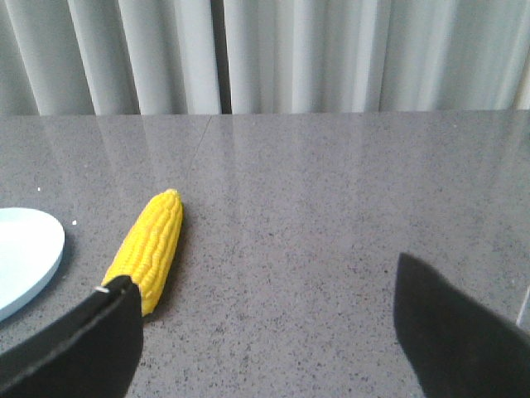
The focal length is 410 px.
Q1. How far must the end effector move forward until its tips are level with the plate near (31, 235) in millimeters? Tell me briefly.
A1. About 302 mm along the axis.

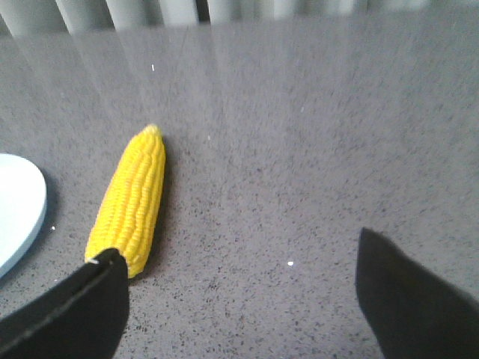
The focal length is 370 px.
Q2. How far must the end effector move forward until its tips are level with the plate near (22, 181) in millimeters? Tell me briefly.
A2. About 263 mm along the axis.

